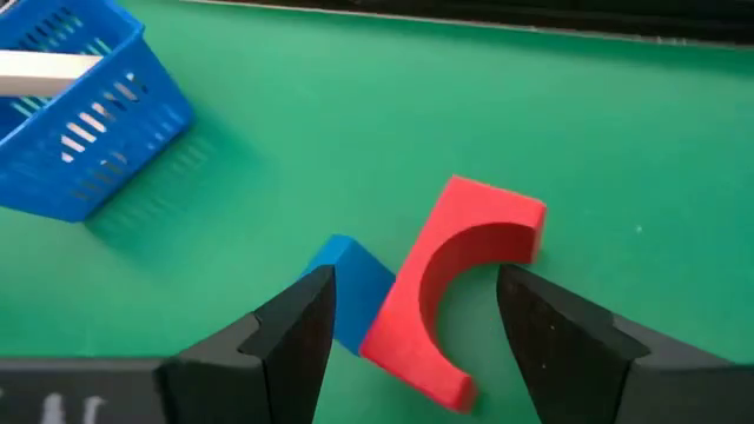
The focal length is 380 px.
In which direction, rightward or leftward from the camera, would a sideways sweep of the blue block near (365, 278) bring it into contact with the red half-round block near (483, 227)?
Rightward

After rotating the image 180 degrees, does the red half-round block near (483, 227) appear to the left of the blue block near (365, 278)?
Yes

